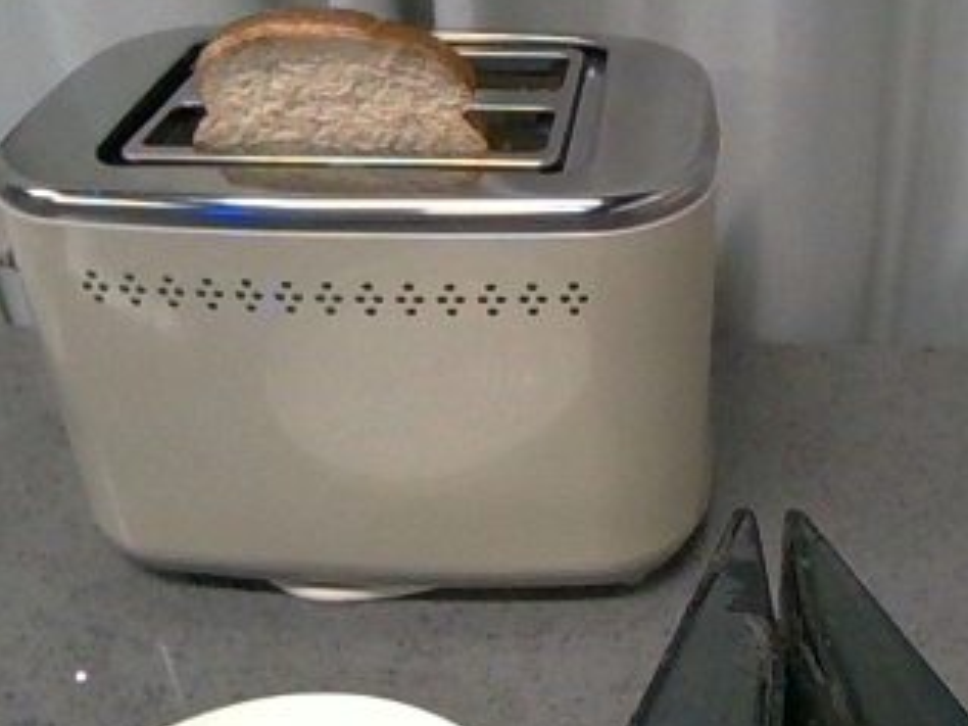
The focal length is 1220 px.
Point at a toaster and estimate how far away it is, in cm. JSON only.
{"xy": [344, 375], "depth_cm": 41.9}
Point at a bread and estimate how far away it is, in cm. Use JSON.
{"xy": [298, 84], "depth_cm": 40.1}
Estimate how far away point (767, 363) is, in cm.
62.6
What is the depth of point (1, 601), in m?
0.486
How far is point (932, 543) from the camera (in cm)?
51.1
